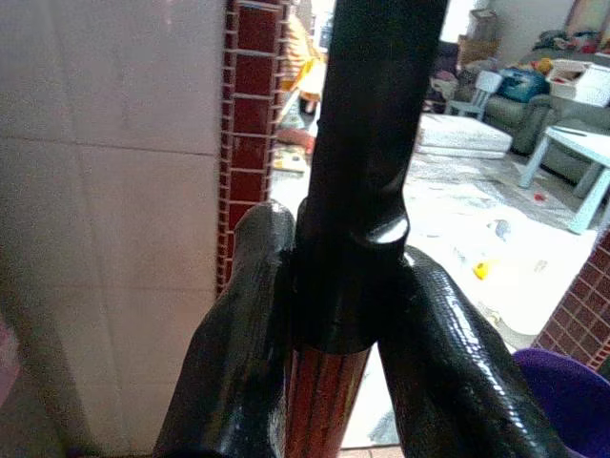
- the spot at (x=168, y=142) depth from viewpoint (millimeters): 492
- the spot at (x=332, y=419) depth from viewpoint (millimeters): 101
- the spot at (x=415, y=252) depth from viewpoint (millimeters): 84
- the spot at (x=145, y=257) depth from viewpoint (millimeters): 587
